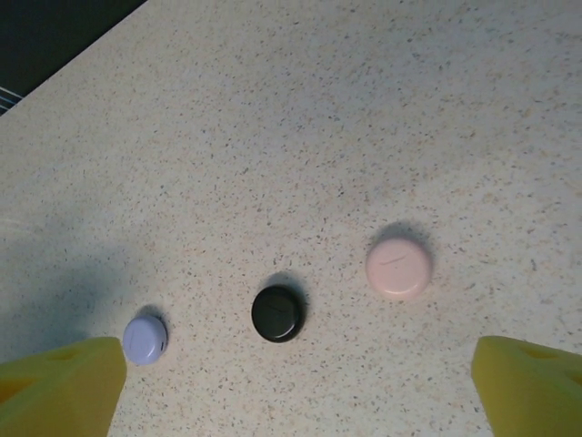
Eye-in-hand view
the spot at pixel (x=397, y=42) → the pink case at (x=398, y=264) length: 19.6 cm
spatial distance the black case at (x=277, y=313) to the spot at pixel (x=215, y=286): 8.4 cm
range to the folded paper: not visible
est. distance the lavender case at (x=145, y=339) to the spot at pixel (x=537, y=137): 38.3 cm
